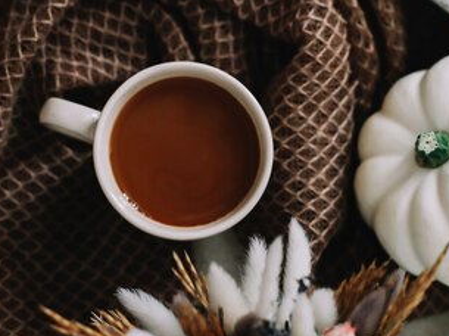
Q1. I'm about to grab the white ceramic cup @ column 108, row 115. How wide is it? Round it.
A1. 4 inches

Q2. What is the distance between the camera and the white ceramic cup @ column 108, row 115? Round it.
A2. 28 inches

